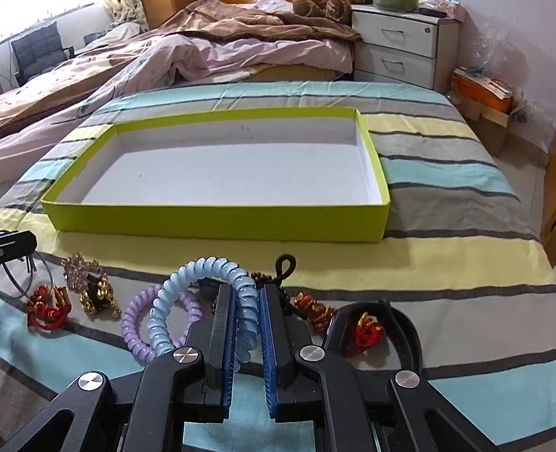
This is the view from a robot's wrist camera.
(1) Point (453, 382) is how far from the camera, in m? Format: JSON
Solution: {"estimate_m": 0.130}
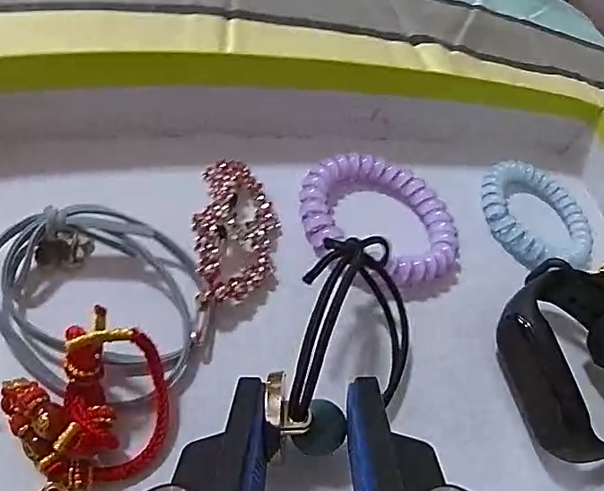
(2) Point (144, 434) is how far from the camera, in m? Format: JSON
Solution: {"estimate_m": 0.119}
